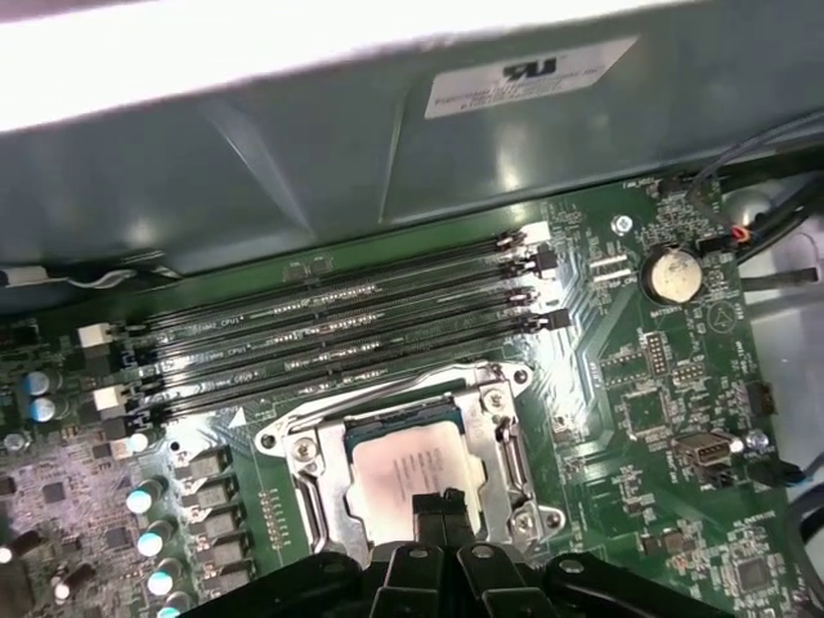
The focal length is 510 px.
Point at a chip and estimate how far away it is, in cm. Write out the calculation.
Position in the image: (753, 572)
Edges: (738, 578), (769, 570)
Size in pixels = √((769 - 738)² + (578 - 570)²) = 32 px
True size ≈ 1.3 cm
Depth = focal length × true size / size in pixels = 510 × 1.3 / 32 = 20.7 cm
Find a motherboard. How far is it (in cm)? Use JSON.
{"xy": [542, 357], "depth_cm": 19.1}
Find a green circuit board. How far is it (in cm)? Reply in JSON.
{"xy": [641, 372], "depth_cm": 19.5}
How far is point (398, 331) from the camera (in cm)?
18.4
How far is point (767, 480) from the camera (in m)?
0.193
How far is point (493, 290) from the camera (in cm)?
18.6
